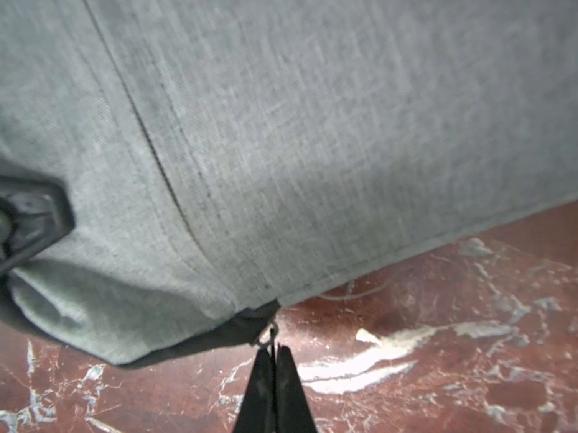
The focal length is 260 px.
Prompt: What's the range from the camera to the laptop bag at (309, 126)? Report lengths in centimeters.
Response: I'd say 8 centimeters.

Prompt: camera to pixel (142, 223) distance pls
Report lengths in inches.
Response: Estimated at 3 inches.

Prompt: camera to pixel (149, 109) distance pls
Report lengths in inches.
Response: Depth: 3 inches.

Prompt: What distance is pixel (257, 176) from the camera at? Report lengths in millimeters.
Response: It's about 79 millimeters away.

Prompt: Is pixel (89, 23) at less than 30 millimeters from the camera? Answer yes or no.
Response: No.

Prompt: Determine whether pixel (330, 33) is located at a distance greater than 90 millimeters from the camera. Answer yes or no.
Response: No.

